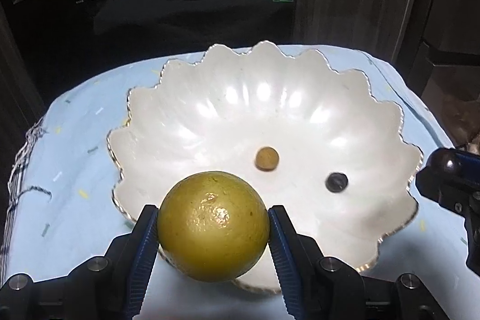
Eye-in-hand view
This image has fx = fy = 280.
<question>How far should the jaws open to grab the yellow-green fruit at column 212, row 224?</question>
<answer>Just about 4.2 centimeters.</answer>
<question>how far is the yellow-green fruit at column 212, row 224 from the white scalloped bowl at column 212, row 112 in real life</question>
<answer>It comes to 23.5 centimeters.</answer>
